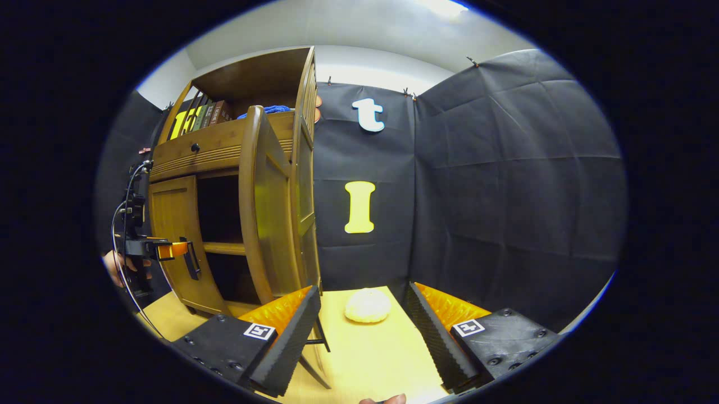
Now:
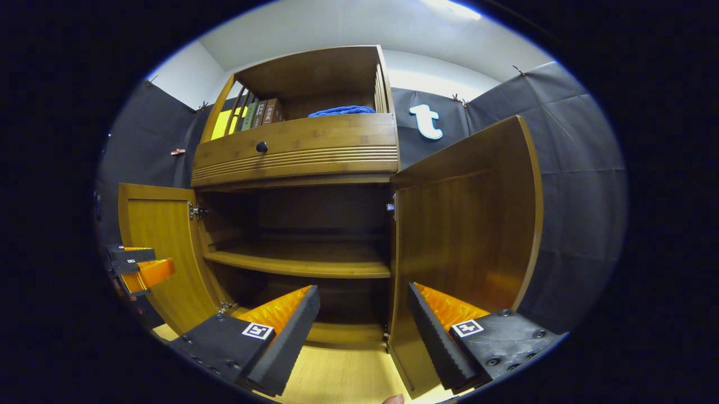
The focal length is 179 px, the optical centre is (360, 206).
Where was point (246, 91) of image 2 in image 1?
[201, 93]
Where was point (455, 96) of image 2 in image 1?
[405, 90]
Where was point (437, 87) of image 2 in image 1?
[390, 81]
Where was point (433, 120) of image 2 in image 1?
[376, 113]
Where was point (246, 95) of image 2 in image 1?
[200, 96]
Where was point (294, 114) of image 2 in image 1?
[240, 113]
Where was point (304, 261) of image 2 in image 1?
[231, 243]
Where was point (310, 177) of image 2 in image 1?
[227, 169]
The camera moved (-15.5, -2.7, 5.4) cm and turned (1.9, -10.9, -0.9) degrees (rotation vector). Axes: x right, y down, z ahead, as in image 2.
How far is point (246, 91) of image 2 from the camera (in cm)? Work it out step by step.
In image 1: (201, 93)
Lens distortion: too large to triangulate
Depth by eye ≈ 52.7 cm
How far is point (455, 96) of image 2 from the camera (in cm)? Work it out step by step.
In image 1: (405, 90)
Lens distortion: too large to triangulate
Depth by eye ≈ 100.6 cm
